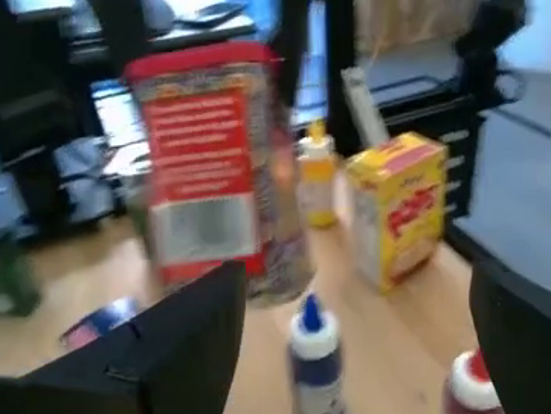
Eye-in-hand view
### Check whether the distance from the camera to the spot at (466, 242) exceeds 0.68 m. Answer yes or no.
no

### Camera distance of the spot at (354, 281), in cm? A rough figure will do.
roughly 45 cm

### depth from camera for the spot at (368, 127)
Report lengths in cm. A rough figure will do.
roughly 59 cm

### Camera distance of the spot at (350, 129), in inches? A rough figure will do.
roughly 25 in

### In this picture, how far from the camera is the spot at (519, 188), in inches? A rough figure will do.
roughly 79 in

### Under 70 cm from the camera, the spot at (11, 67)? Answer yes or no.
yes

